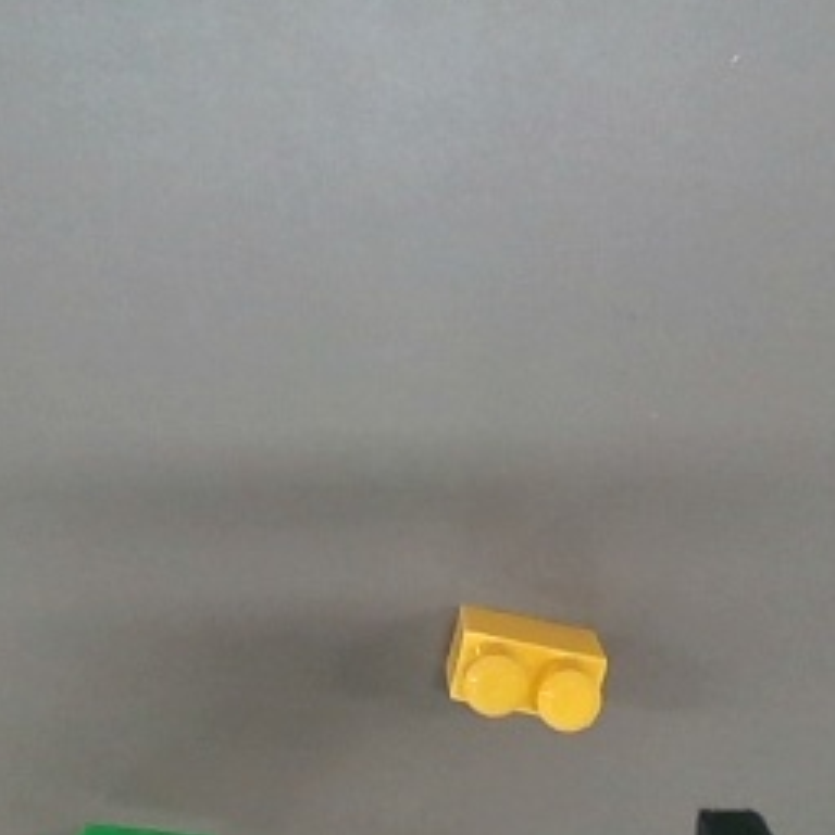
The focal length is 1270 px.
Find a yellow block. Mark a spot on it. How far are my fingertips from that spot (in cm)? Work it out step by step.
Where the fingertips would meet: at (328, 834), depth ≈ 16.4 cm
Yellow block: at (510, 660), depth ≈ 52.4 cm
Forward = object depth − fingertip depth = 52.4 − 16.4 = 36.0 cm
Right of the fingertips ≈ 5.3 cm
Down from the fingertips ≈ 6.3 cm
Distance = √(forward² + right² + down²) = √(36.0² + 5.3² + 6.3²) = 36.9 cm
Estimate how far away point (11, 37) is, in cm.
53.3
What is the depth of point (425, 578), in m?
0.56
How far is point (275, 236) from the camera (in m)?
0.55
